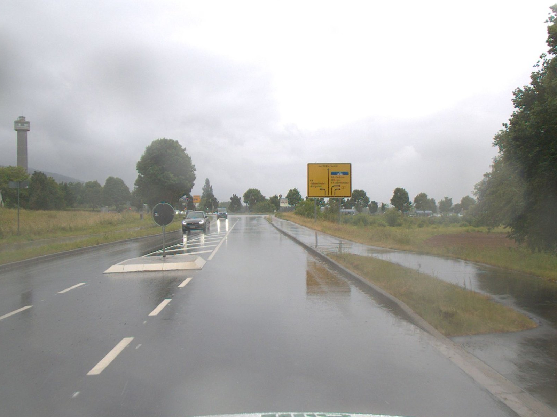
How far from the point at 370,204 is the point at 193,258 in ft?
102

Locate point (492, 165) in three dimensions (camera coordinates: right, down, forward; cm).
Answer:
(1142, -220, 2996)

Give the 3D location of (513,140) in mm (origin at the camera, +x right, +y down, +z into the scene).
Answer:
(9418, -2599, 22568)

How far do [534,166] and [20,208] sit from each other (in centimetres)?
2424

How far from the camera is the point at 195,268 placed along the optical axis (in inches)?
570

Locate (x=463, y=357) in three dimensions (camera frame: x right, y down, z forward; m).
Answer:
(2.03, 1.55, 6.16)

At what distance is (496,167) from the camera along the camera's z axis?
30075mm

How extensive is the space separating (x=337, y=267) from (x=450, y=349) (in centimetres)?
816

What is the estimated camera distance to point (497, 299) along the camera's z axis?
916 centimetres

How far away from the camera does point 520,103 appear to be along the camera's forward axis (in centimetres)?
2372

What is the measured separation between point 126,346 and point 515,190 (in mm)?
21136

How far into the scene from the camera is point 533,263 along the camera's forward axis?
1393 cm

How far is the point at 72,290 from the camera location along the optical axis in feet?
38.3

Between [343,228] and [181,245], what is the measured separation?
33.7 feet

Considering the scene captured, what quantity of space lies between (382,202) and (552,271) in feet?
106

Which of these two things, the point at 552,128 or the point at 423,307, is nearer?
the point at 423,307

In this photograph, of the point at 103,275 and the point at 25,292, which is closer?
the point at 25,292

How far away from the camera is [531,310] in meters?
8.35

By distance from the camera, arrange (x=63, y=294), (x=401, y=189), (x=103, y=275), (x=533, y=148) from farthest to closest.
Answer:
(x=401, y=189) → (x=533, y=148) → (x=103, y=275) → (x=63, y=294)

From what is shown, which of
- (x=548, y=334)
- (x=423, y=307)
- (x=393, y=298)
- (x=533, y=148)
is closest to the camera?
(x=548, y=334)

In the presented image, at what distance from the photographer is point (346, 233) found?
30.5 meters

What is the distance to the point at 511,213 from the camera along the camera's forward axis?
2751 centimetres

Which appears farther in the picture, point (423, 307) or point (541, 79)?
point (541, 79)
